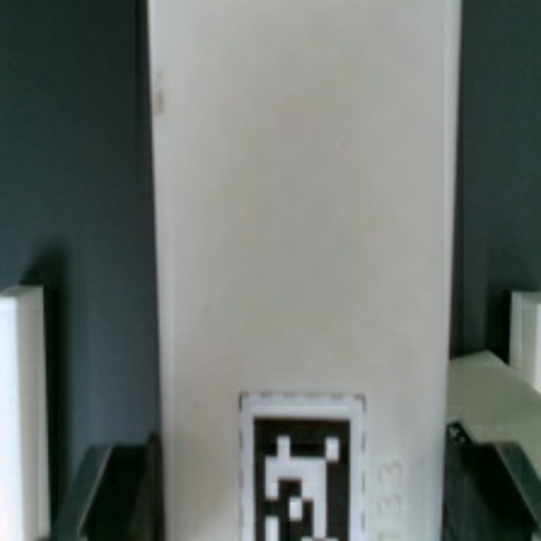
Estimate, in the real 3D scene, the distance from the spot at pixel (126, 126) to the spot at pixel (455, 124).
A. 23.0 inches
B. 14.7 inches
C. 9.4 inches
C
Tell me the distance from the viewpoint to the spot at pixel (455, 124).
A. 10.9 inches
B. 5.1 inches
A
Guess how far the spot at pixel (15, 353) is from the lens.
A. 18.8 inches
B. 10.6 inches
C. 5.9 inches
D. 3.3 inches
B
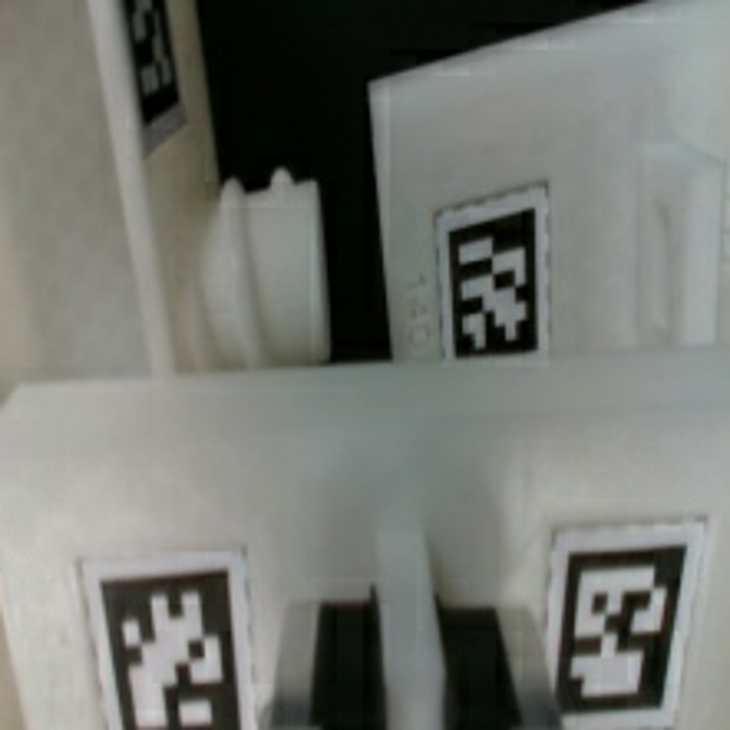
Estimate, in the real 3D scene, the distance from the spot at pixel (11, 113) to the spot at pixel (394, 328).
A. 3.7 inches
B. 7.2 inches
C. 1.9 inches
D. 14.2 inches
A
Tell me the distance from the viewpoint to the spot at pixel (341, 239).
A. 5.2 inches
B. 9.3 inches
C. 16.8 inches
A
Guess how far the spot at pixel (563, 272) is from the lens.
A. 14.2 inches
B. 24.4 inches
C. 8.3 inches
D. 4.8 inches
D
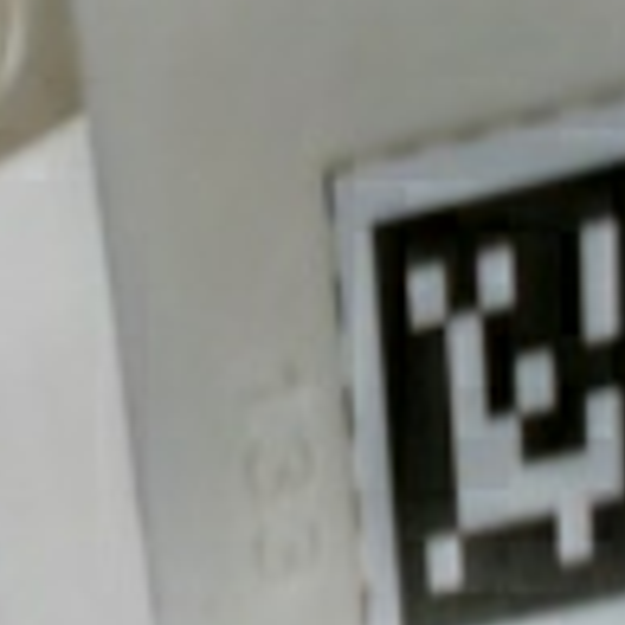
Estimate, in the real 3D scene, the distance from the spot at pixel (299, 151) to the spot at pixel (615, 389).
A. 1.8 inches
B. 1.0 inches
B
Tell me the distance from the viewpoint to the spot at pixel (389, 402).
A. 5.2 inches
B. 9.2 inches
C. 2.9 inches
C
Guess how far the spot at pixel (383, 344) is from the lens.
A. 2.9 inches
B. 5.8 inches
A
